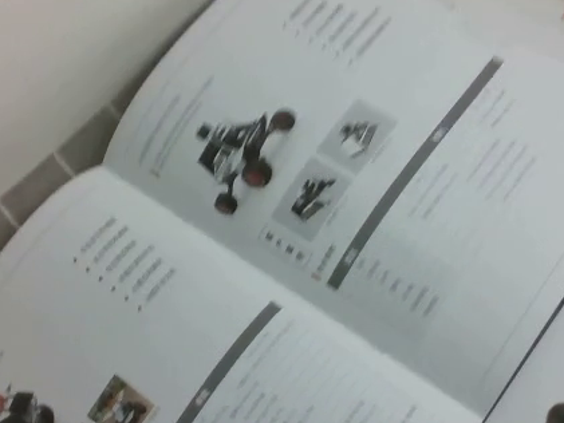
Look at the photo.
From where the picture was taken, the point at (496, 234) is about 0.452m away.
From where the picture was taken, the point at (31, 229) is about 0.497m away.
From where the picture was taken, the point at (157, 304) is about 0.466m away.
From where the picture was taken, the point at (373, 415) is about 0.424m away.
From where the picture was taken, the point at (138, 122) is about 0.521m away.
